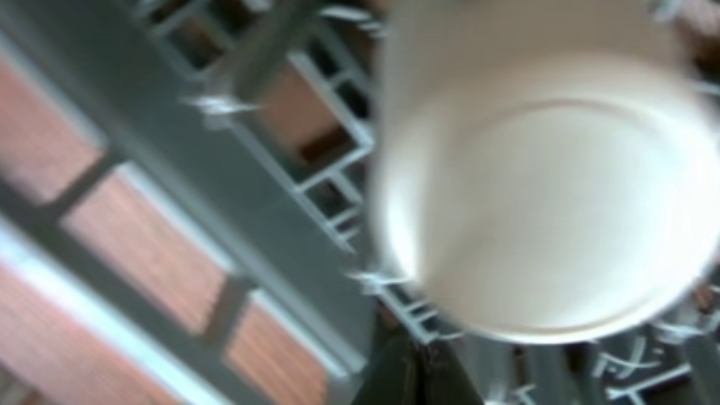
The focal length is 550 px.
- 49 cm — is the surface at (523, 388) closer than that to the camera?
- Yes.
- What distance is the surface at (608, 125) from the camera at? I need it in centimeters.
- 7.5 cm, roughly.
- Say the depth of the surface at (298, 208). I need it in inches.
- Somewhere near 8.1 in.
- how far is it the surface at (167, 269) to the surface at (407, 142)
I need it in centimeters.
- Looks like 20.4 cm.
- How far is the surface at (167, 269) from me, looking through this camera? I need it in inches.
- Around 10.4 in.
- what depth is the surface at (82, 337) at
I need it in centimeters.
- 29.5 cm, roughly.
